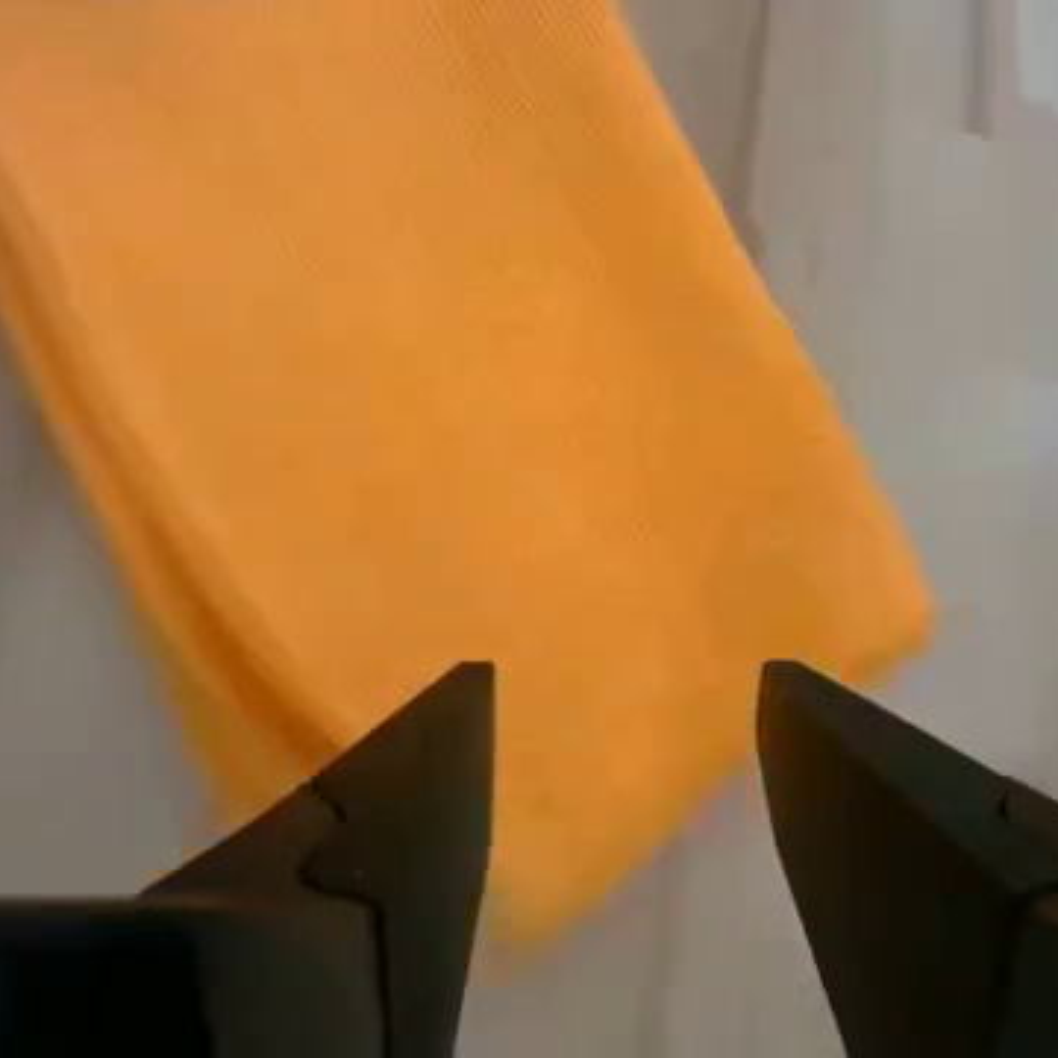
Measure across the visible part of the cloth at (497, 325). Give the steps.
Physical span ≈ 13.7 cm
Opposite edges: (101, 513), (725, 218)
Span in pixels = √((725 − 101)² + (513 − 218)²) = 690 px
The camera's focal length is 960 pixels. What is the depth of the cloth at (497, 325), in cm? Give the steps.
Depth = focal length × physical span ÷ span in pixels = 960 × 13.7 ÷ 690 = 19.1 cm
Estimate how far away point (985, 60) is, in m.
0.303
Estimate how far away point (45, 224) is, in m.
0.156
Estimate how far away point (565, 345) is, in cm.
18.7
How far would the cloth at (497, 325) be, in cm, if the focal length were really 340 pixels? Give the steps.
Depth = focal length × physical span ÷ span in pixels = 340 × 13.7 ÷ 690 = 6.8 cm
